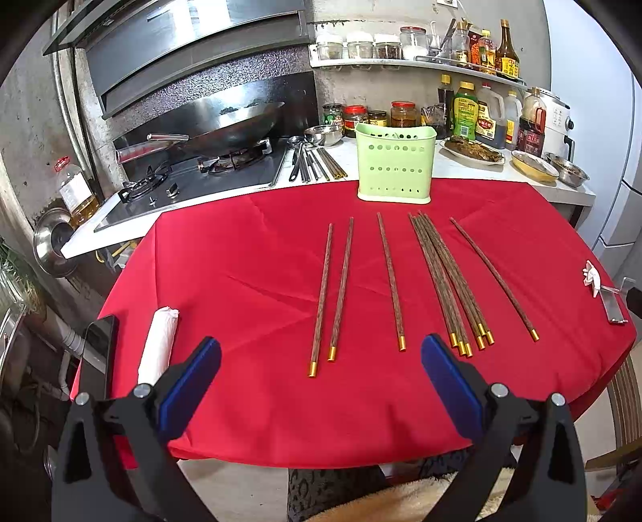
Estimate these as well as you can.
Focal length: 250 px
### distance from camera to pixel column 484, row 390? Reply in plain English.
66 millimeters from the camera.

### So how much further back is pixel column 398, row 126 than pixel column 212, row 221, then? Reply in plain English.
It's 257 millimeters deeper.

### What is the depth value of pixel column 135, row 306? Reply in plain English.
Approximately 327 millimeters.

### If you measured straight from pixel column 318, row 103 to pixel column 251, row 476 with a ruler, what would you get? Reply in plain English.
About 1251 millimeters apart.

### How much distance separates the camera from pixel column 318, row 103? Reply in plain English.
Roughly 742 millimeters from the viewpoint.

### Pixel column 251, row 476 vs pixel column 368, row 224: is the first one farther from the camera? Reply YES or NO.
YES.

